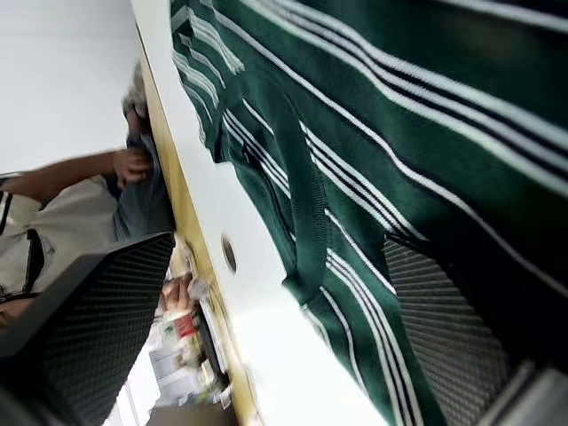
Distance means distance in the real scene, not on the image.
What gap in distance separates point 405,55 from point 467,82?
21mm

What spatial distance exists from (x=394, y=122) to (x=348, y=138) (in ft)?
0.064

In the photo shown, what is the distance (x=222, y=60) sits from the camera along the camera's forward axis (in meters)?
0.189

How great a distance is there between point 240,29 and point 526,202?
147 millimetres

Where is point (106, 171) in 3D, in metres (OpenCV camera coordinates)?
(-0.570, -0.178, 0.862)

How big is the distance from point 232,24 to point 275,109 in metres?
0.070

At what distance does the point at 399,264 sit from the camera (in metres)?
0.083

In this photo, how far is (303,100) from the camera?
11.0 centimetres

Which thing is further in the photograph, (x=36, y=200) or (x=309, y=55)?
(x=36, y=200)

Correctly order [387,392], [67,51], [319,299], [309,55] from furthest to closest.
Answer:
[67,51]
[319,299]
[387,392]
[309,55]

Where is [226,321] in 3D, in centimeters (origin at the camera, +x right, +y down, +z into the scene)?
(-10.0, 16.3, 46.3)

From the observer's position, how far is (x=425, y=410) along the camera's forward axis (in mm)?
108

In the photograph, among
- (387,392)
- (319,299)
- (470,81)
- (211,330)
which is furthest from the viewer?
(211,330)

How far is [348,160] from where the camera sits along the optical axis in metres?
0.097

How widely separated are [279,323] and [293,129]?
17.3cm

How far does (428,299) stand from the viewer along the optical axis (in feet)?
0.230

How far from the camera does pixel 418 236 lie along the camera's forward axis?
0.269 feet

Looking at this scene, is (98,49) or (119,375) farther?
(98,49)

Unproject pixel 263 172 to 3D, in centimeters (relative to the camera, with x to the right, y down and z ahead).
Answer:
(-1.5, -3.8, 18.3)

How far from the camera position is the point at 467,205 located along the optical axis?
6.8 centimetres

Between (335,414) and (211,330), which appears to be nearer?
(335,414)

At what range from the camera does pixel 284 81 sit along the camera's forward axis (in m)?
0.116
